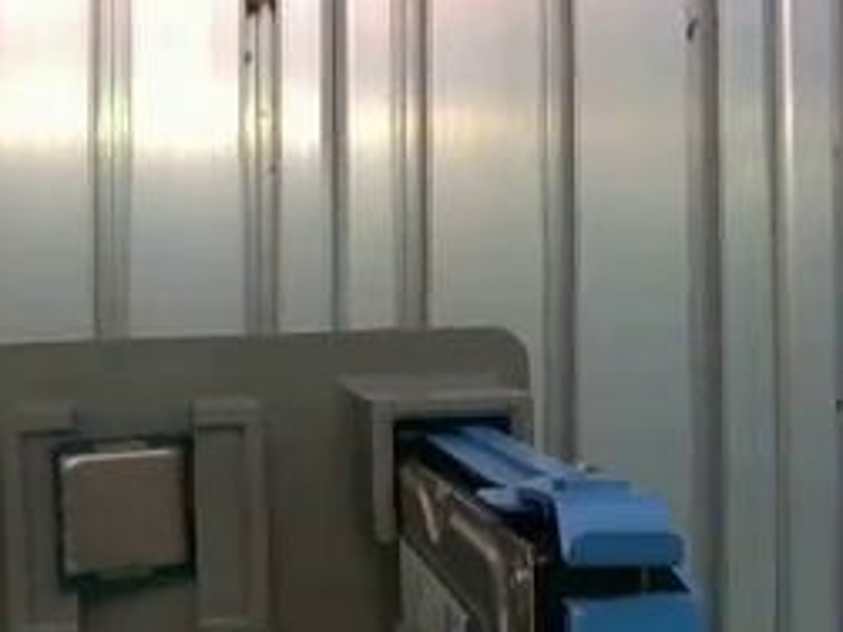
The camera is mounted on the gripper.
### Would a 1 centimeter slot accommodate the small square chip @ (x=122, y=509) widthwise?
[1] Yes
[2] No
[2] No

### i need the depth for the grey plastic holder @ (x=307, y=509)
[1] 51 centimeters
[2] 34 centimeters
[3] 23 centimeters
[2] 34 centimeters

### Looking at this photo, is the disk @ (x=542, y=593) or the small square chip @ (x=122, y=509) farther from where the picture was taken?
[1] the disk
[2] the small square chip
[2] the small square chip

